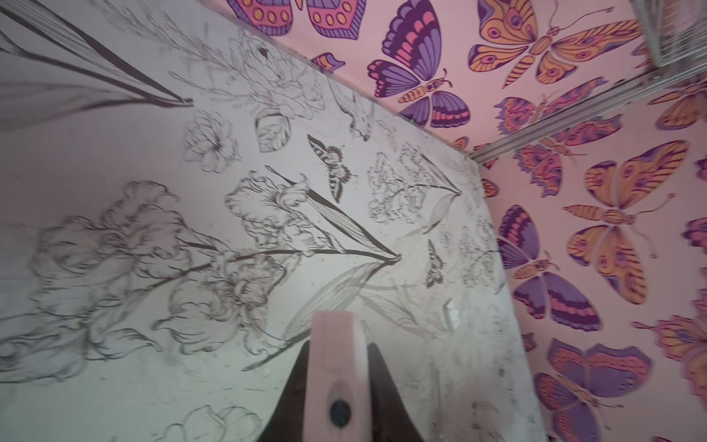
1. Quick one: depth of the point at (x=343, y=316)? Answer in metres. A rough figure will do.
I'd say 0.08 metres.
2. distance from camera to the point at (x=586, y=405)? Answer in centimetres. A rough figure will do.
It's roughly 58 centimetres from the lens.
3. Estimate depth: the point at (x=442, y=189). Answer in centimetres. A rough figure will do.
About 57 centimetres from the camera.
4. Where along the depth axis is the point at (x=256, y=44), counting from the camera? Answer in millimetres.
I'd say 331 millimetres.
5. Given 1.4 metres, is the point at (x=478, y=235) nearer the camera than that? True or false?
True
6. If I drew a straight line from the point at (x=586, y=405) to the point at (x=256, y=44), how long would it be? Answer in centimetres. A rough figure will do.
It comes to 97 centimetres.
